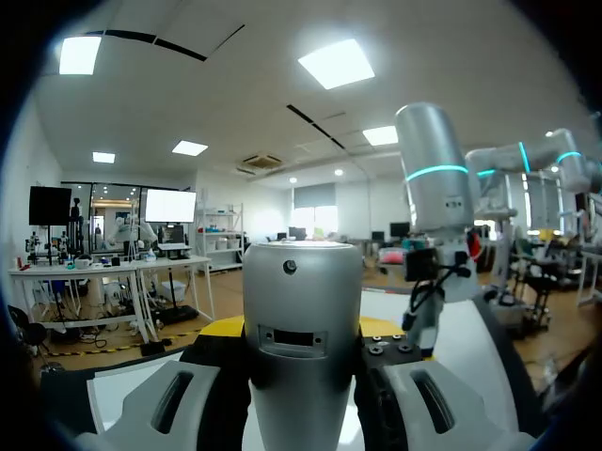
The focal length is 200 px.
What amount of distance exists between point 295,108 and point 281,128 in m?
0.59

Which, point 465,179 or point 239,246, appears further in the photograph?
point 239,246

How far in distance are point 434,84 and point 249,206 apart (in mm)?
5260

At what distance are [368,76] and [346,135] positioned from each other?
5.258ft

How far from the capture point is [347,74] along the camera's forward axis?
152.0 cm

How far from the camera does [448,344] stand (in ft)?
0.99

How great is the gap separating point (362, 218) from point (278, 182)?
2.59 metres

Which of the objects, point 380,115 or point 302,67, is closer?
point 302,67

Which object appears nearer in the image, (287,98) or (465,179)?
(465,179)

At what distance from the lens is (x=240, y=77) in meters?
1.55

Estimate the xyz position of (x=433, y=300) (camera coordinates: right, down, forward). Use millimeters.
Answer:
(157, 83, 199)

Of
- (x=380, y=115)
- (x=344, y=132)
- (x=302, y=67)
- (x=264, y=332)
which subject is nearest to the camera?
(x=264, y=332)

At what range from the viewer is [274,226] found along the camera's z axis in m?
6.22

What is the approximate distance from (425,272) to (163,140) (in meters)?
3.89

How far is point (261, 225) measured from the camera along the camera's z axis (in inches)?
230.83

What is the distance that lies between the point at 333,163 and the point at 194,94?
325.5cm

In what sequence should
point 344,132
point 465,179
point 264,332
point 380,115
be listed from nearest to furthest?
1. point 264,332
2. point 465,179
3. point 380,115
4. point 344,132

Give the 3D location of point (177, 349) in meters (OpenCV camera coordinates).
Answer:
(-0.268, 0.245, 0.298)

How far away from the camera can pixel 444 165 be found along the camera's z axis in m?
0.20

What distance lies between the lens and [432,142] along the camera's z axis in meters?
0.20

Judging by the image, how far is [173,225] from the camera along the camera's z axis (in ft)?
6.29

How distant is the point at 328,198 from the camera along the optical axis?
18.489ft

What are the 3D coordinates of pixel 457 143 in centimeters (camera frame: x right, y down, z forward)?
(21.7, -12.8, 20.1)
